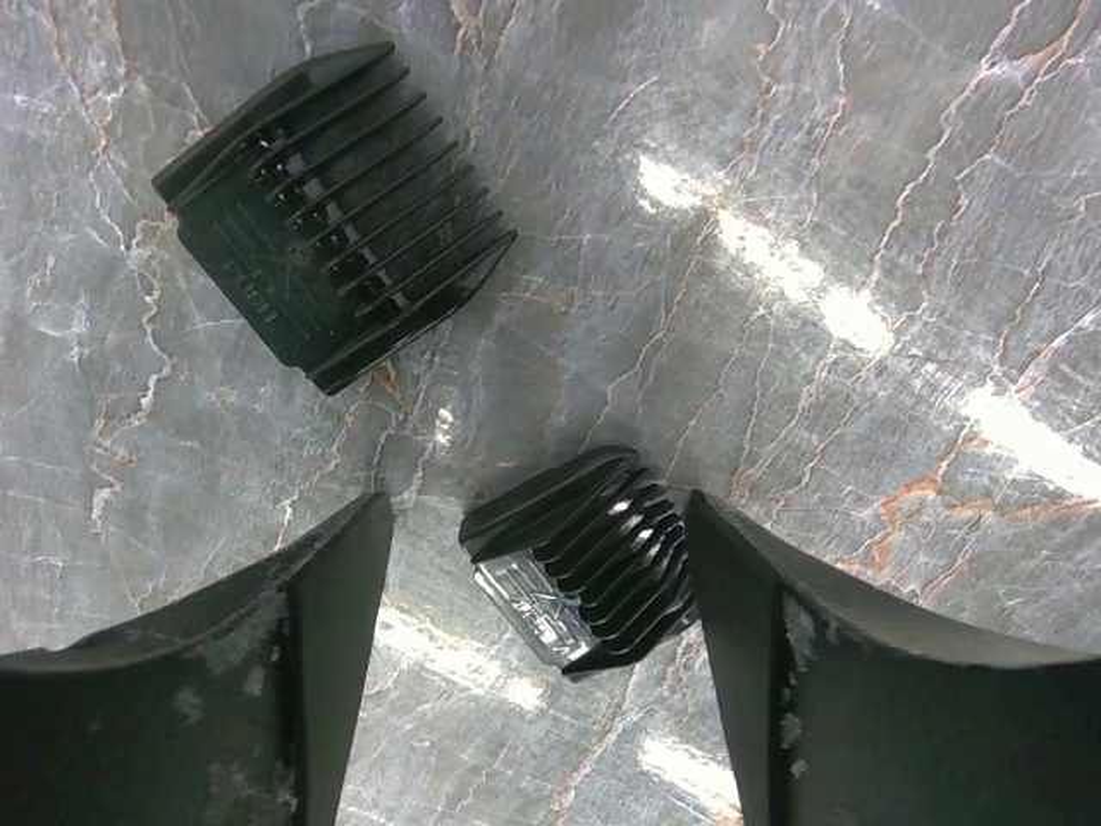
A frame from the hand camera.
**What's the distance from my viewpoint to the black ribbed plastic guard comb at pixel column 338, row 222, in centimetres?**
It's about 11.9 centimetres away.

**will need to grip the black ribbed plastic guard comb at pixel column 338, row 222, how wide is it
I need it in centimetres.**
Looks like 4.8 centimetres.

